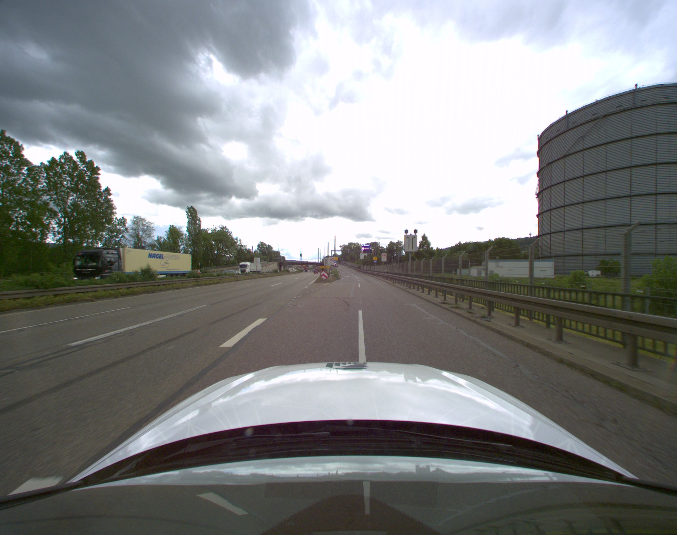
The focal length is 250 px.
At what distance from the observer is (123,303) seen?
12449 mm

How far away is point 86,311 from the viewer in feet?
33.0

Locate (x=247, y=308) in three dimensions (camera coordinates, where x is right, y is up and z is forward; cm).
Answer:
(-386, -168, 1020)

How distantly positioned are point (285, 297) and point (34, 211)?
42.9 m

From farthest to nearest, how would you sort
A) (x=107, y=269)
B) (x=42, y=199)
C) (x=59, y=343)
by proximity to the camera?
(x=42, y=199) > (x=107, y=269) > (x=59, y=343)

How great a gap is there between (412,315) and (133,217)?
68426mm

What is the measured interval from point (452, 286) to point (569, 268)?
4880 mm

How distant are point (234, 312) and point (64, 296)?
9.98 metres

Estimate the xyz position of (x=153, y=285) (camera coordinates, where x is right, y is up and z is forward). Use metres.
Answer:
(-14.01, -1.42, 18.76)

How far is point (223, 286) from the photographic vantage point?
83.1 feet

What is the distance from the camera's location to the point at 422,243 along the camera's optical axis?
89.5 ft

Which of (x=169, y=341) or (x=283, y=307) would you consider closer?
(x=169, y=341)

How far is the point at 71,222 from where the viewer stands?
37.0 meters

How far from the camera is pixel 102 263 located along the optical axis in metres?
26.7

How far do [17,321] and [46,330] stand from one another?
302 cm

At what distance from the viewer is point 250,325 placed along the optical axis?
688 cm

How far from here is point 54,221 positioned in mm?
36671

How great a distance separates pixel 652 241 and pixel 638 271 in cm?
54

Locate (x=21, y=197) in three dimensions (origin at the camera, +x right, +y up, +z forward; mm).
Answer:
(-39528, 8307, 31135)

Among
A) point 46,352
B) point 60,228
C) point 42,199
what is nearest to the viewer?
point 46,352

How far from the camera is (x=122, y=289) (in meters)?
15.8

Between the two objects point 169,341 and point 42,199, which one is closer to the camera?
point 169,341

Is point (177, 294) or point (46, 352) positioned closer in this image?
point (46, 352)
